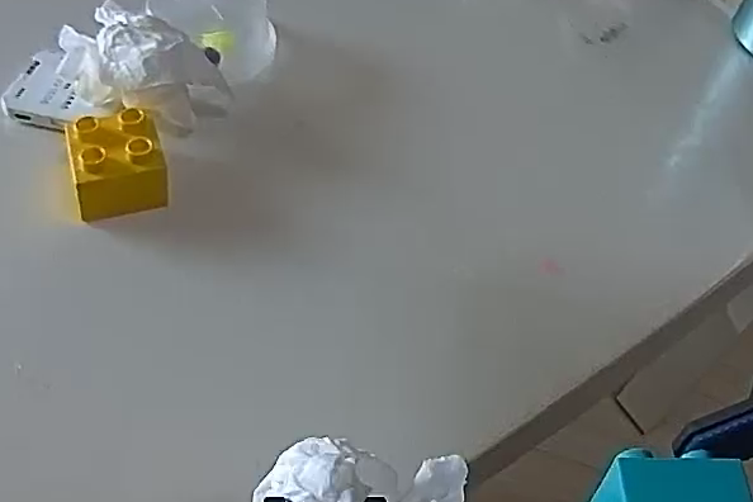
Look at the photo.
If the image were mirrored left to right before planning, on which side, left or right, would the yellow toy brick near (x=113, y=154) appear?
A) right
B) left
A) right
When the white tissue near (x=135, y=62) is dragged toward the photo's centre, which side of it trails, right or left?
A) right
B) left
B) left
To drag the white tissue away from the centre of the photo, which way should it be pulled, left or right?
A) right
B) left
B) left
